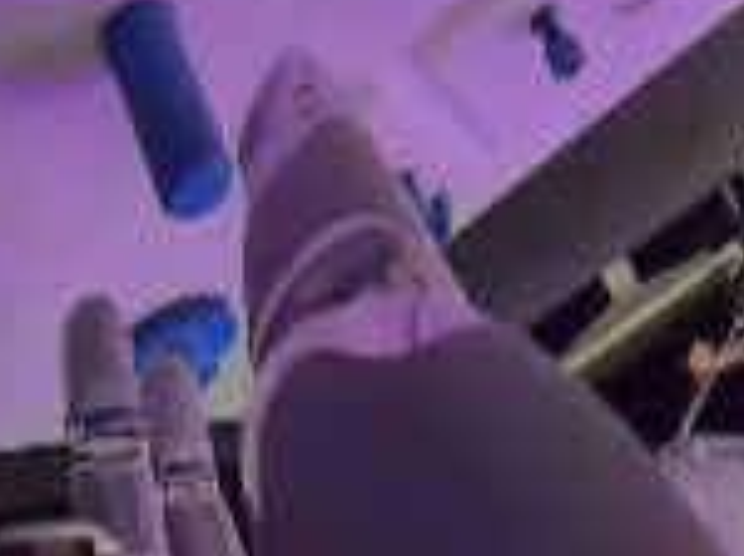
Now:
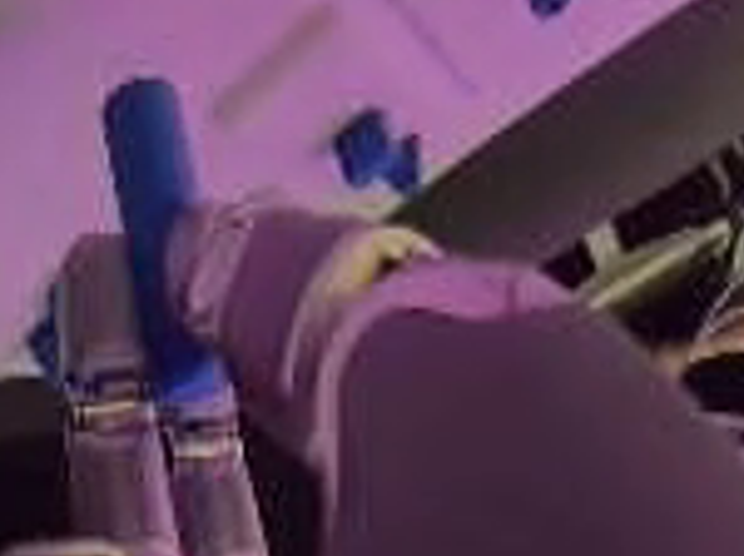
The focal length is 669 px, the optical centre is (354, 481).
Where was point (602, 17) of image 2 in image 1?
[613, 69]
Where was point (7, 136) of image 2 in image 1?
[77, 217]
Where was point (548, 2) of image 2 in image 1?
[563, 63]
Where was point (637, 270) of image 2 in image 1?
[651, 300]
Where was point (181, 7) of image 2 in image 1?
[235, 94]
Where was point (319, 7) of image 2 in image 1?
[358, 85]
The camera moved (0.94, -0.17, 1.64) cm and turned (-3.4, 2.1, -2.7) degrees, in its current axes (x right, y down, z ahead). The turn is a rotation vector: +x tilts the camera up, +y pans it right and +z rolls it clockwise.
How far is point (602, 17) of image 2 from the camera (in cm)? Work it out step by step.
Match in image 1: (613, 69)
Lens distortion: too large to triangulate
Depth by eye ≈ 25.5 cm
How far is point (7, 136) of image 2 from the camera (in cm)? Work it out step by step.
Match in image 1: (77, 217)
Lens distortion: too large to triangulate
Depth by eye ≈ 16.1 cm
